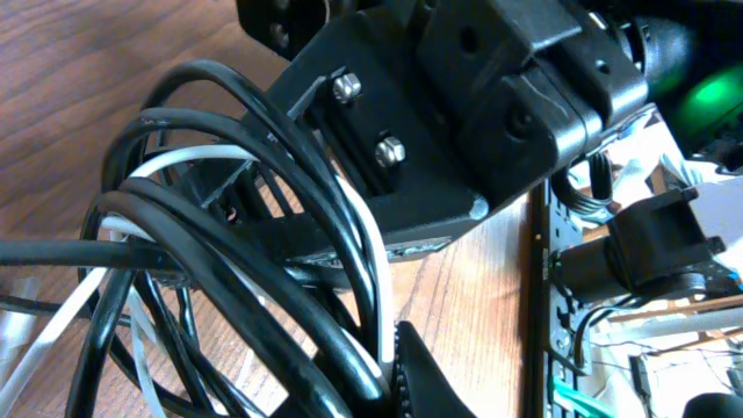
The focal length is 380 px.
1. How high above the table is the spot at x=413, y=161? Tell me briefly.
It's 7.4 inches up.
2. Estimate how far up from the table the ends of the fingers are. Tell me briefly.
The tips are 6.2 inches up.
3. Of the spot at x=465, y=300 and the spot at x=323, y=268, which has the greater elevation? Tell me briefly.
The spot at x=323, y=268 is higher.
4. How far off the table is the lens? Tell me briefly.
The camera is at 9.4 inches.
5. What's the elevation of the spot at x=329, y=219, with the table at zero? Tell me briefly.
It's 7.1 inches up.
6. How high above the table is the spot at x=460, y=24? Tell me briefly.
Its height is 8.2 inches.
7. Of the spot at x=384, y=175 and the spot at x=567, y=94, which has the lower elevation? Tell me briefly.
It's the spot at x=384, y=175.
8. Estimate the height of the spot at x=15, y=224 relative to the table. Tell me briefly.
Its height is 0.0 inches.
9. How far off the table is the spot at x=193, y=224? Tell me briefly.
Its height is 6.6 inches.
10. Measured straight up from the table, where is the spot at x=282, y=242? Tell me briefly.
It's 6.5 inches up.
